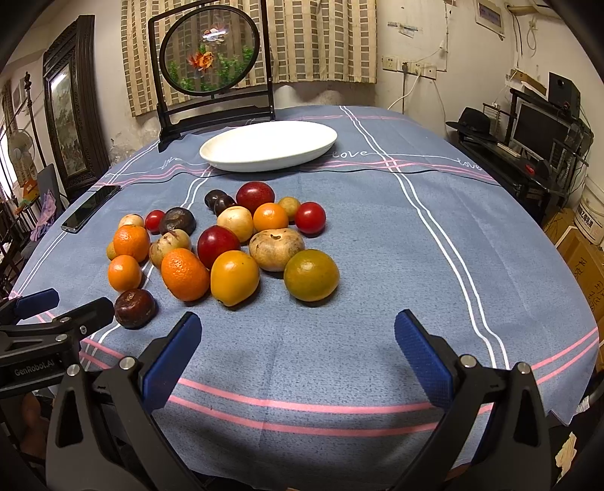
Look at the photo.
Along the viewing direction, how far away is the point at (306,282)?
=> Around 156 millimeters.
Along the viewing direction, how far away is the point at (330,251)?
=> Around 213 millimeters.
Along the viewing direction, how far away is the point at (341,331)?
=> Around 149 millimeters.
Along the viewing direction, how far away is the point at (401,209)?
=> Around 255 millimeters.
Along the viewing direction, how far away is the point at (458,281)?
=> Around 167 millimeters.
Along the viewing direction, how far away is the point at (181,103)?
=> Around 1066 millimeters.
